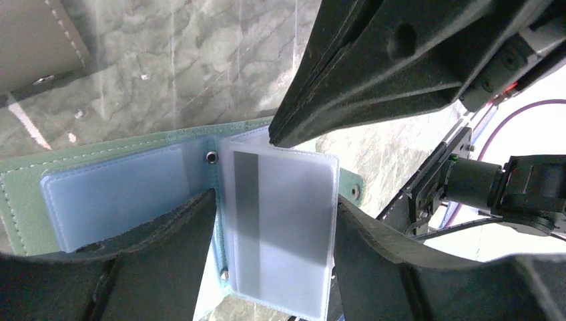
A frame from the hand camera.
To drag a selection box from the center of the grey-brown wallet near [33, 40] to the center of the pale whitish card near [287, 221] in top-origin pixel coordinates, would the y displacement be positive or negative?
positive
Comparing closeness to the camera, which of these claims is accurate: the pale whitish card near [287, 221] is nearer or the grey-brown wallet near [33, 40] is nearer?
the grey-brown wallet is nearer
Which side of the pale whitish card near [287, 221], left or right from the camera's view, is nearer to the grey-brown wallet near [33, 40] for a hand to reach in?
left
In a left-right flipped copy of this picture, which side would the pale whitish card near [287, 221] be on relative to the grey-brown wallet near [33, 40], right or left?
left
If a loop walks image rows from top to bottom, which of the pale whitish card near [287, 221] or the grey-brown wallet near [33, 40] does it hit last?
the pale whitish card
